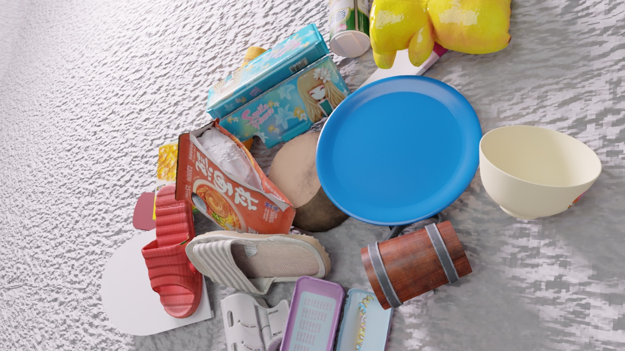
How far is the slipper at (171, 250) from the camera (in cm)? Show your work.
Opposite edges: (162, 186), (183, 318)
Real size parallel to the image plane ≈ 24.1 cm
Apparent size = √((183 - 162)² + (318 - 186)²) = 134 px
Focal length ≈ 450 px
Depth = focal length · real size / apparent size = 450 · 24.1 / 134 = 80.9 cm
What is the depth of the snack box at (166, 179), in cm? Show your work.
Opposite edges: (162, 145), (155, 220)
Real size parallel to the image plane ≈ 15.0 cm
Apparent size = √((162 - 155)² + (220 - 145)²) = 75 px
Depth = focal length · real size / apparent size = 450 · 15.0 / 75 = 90.0 cm
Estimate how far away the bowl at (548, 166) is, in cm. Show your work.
Opposite edges: (479, 170), (601, 170)
Real size parallel to the image plane ≈ 13.4 cm
Apparent size = 601 - 479 = 122 px
Depth = focal length · real size / apparent size = 450 · 13.4 / 122 = 49.4 cm
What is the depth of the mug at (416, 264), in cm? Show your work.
Opposite edges: (369, 281), (460, 242)
Real size parallel to the image plane ≈ 12.4 cm
Apparent size = √((460 - 369)² + (281 - 242)²) = 99 px
Depth = focal length · real size / apparent size = 450 · 12.4 / 99 = 56.4 cm
